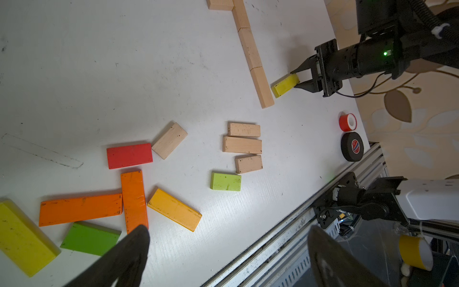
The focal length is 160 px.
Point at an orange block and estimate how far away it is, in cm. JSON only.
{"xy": [131, 178], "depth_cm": 24.5}
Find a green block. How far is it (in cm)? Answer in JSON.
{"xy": [90, 238], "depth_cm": 21.9}
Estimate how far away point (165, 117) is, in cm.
28.9
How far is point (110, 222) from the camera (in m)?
0.24
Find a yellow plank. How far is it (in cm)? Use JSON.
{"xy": [163, 202], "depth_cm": 26.0}
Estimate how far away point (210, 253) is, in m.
0.29
